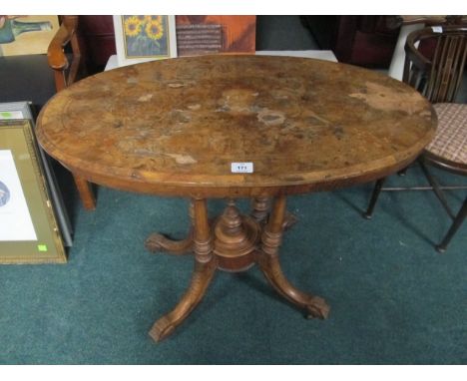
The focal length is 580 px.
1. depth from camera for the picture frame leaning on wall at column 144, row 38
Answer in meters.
2.326 meters.
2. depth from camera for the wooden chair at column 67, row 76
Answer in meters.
2.186 meters.
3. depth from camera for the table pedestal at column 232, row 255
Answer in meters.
1.903 meters.
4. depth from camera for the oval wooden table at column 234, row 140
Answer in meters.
1.497 meters.
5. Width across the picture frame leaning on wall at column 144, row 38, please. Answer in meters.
0.245 meters.
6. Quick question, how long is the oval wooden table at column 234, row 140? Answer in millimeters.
1035 millimeters.
